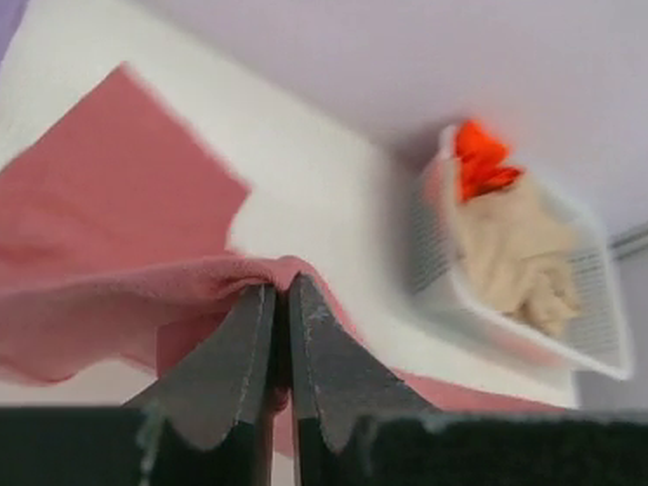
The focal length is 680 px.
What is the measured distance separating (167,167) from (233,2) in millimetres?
206

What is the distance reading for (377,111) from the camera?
87.5cm

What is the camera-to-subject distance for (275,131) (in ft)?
2.67

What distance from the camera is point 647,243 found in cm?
105.9

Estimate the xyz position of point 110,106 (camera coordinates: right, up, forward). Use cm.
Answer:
(-21.3, 13.6, 66.5)

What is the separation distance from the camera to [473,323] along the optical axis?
81.1 cm

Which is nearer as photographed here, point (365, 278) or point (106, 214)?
point (106, 214)

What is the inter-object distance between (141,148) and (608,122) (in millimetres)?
582

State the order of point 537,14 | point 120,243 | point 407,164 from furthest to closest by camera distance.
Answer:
1. point 407,164
2. point 537,14
3. point 120,243

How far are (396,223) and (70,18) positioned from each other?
0.46m

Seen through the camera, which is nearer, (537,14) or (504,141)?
(537,14)

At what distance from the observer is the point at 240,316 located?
0.374 ft

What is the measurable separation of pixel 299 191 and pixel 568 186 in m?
0.43

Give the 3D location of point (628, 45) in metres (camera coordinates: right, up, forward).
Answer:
(0.339, 0.220, 0.764)

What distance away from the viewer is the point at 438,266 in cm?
78.7

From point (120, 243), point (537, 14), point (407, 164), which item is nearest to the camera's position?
point (120, 243)

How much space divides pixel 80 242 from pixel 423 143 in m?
0.50

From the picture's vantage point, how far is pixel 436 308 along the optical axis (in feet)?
2.64

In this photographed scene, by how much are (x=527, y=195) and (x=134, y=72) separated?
1.781 ft

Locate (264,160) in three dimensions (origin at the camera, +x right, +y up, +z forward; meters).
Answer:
(-0.068, 0.095, 0.781)

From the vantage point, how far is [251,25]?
2.506 ft

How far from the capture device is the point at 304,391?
0.09m

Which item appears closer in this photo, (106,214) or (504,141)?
(106,214)
